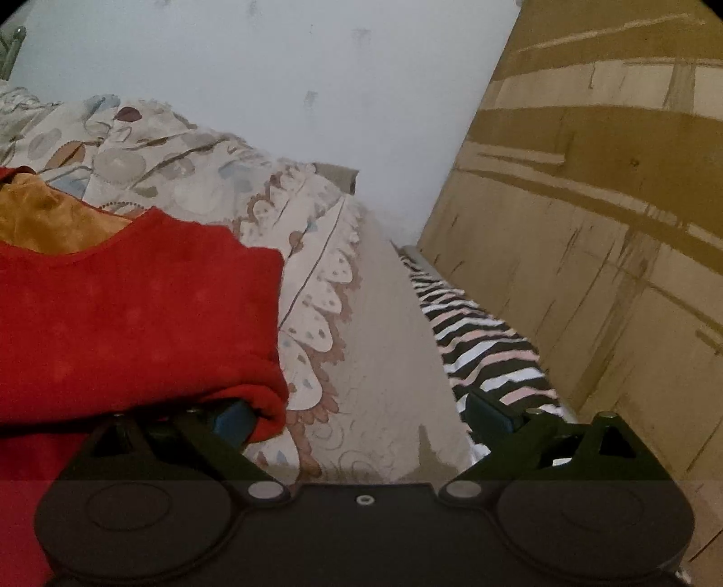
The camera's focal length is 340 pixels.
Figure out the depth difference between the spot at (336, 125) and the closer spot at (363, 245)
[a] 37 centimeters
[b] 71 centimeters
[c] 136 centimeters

b

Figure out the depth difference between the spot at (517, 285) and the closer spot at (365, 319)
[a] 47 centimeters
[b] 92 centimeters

a

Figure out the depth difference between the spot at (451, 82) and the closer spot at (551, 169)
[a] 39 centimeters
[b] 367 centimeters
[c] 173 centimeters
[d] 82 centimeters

a

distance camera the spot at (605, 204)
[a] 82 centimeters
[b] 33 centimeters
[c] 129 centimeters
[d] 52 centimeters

d

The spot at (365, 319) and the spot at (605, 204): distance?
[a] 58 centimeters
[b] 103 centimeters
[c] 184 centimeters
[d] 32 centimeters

a

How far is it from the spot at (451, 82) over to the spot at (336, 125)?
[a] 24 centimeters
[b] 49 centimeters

b

